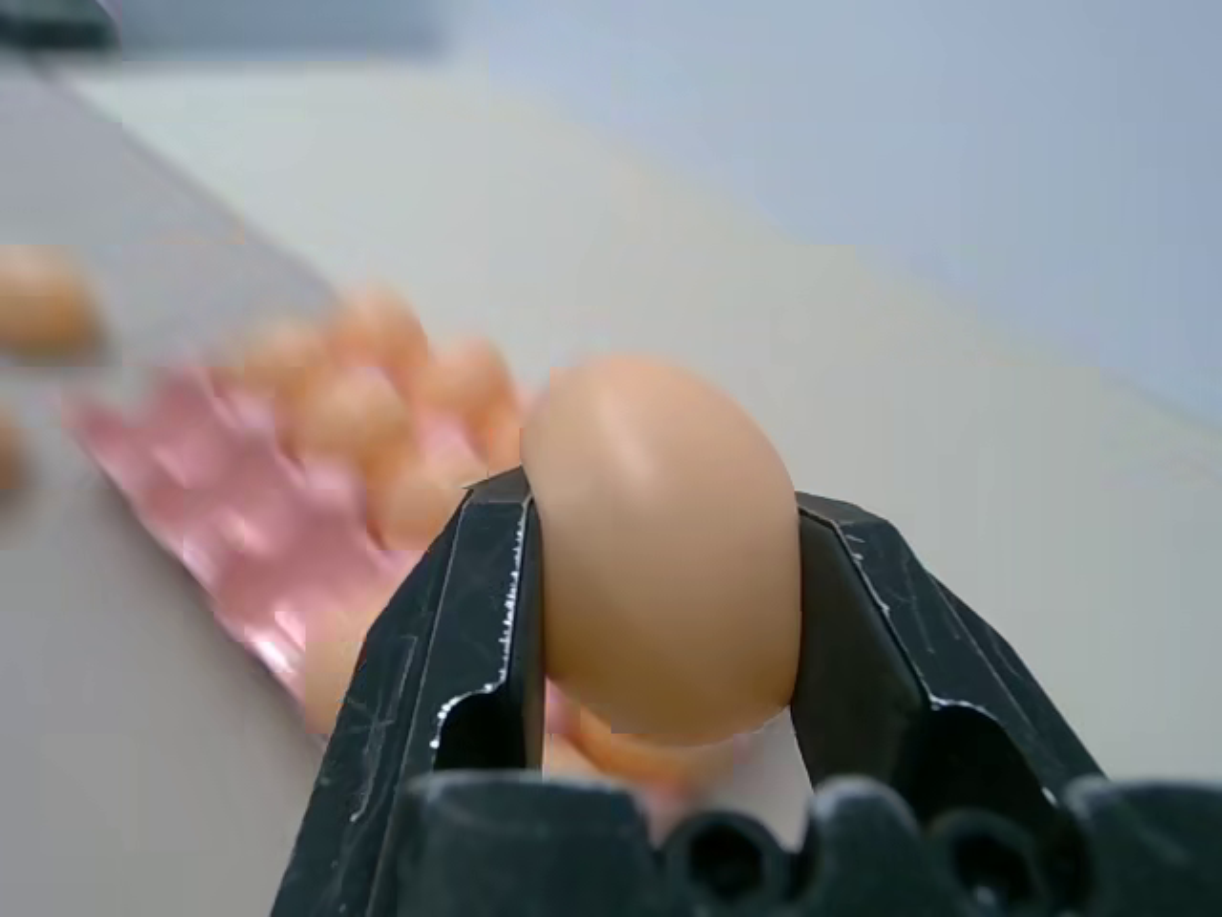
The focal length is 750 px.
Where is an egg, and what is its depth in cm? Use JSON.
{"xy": [659, 486], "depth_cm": 8.1}
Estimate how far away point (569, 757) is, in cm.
18.3
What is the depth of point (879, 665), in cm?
6.5
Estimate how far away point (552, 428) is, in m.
0.090
